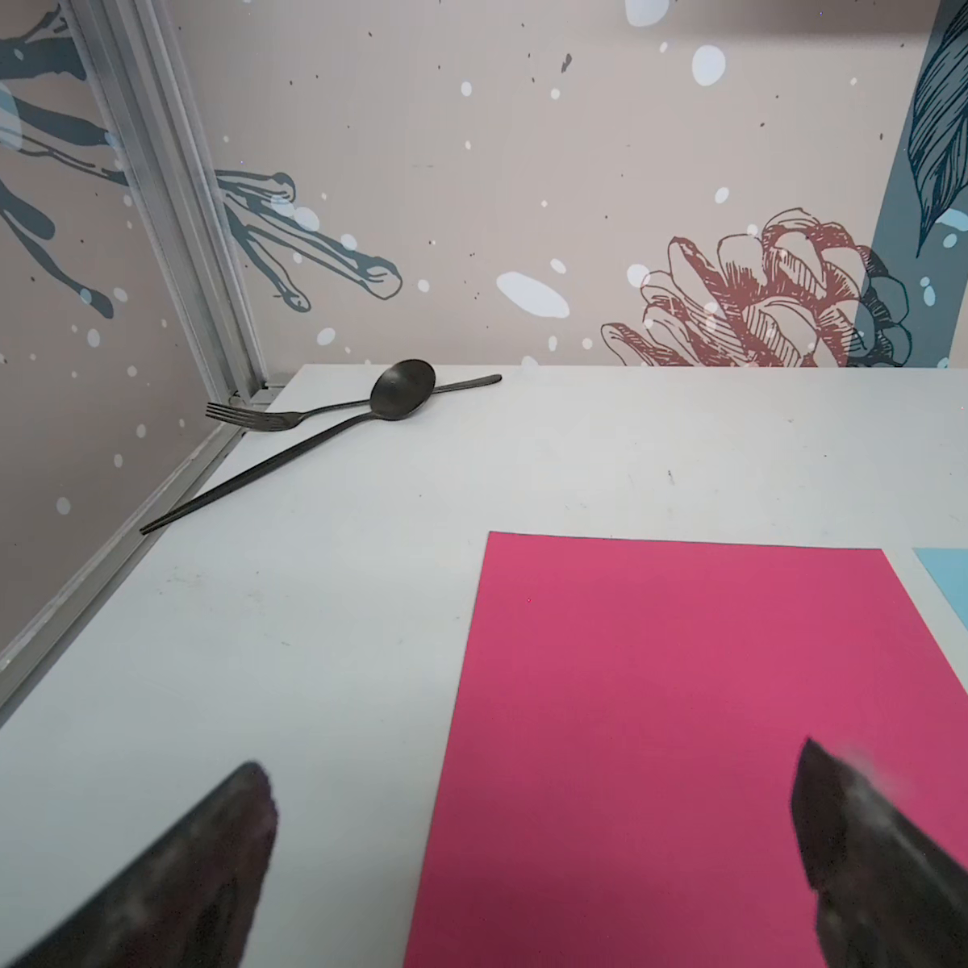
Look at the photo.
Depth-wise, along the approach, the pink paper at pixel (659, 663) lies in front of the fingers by 11.5 cm.
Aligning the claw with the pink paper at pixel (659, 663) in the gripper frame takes 5.5 cm to the right and 8.9 cm down.
